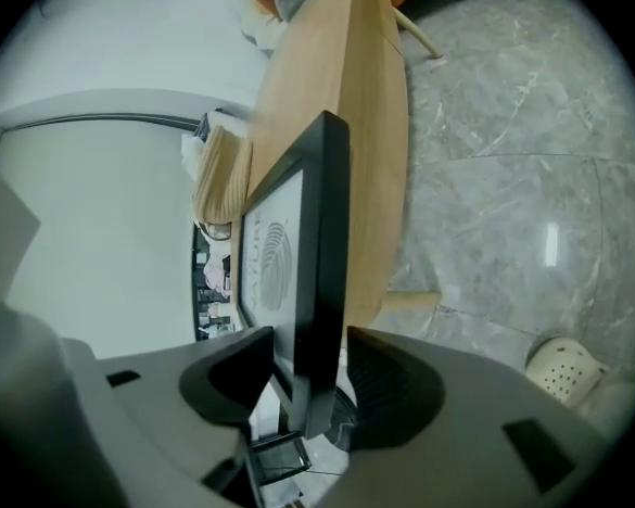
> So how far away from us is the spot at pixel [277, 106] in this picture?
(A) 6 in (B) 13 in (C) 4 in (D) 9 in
A
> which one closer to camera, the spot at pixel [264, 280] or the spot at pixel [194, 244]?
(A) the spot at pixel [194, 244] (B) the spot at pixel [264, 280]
B
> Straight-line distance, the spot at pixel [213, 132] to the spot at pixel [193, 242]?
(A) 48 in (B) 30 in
B
